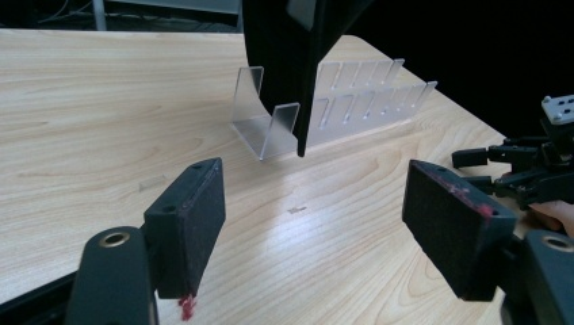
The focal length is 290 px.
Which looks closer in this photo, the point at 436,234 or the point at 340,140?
the point at 436,234

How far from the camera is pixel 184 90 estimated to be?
34.9cm

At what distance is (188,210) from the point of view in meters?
0.071

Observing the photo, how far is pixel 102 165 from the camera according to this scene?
0.241 metres

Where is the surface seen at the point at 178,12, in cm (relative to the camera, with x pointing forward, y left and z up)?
(200.7, 75.1, 103.1)

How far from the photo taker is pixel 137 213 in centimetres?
22.1

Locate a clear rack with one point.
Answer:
(325, 107)

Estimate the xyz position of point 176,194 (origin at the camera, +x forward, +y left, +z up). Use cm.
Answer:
(7.6, 2.9, -0.8)

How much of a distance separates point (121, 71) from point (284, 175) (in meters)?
0.230

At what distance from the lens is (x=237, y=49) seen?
468 mm

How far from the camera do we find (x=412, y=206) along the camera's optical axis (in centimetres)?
9.7

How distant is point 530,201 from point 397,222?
0.142m

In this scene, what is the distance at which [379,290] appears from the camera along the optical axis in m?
0.234

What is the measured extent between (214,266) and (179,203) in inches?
6.10

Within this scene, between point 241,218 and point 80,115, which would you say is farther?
point 80,115

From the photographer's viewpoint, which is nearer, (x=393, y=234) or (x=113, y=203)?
(x=113, y=203)

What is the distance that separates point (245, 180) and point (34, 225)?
0.155 meters

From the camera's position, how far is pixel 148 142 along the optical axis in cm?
27.4
